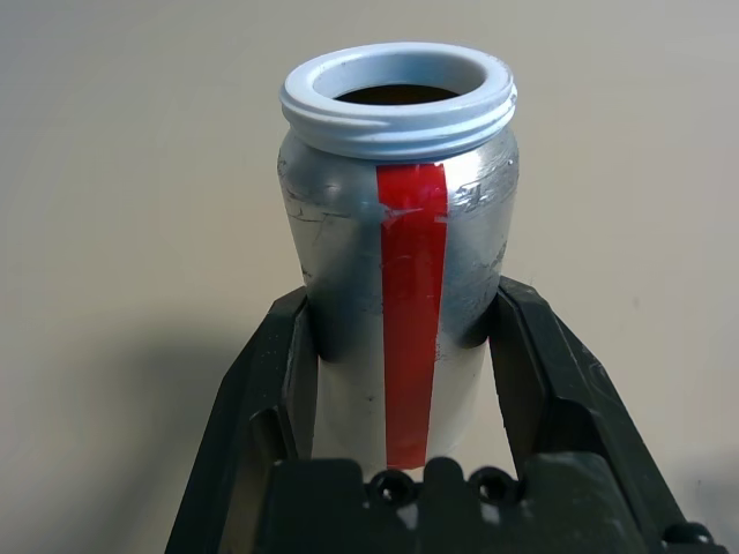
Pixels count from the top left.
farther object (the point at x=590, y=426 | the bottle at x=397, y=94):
The bottle at x=397, y=94
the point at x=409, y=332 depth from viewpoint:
10 cm
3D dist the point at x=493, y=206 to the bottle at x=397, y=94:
4 cm
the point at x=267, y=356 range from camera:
9 cm
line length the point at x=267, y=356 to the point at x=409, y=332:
3 cm
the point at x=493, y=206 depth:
9 cm
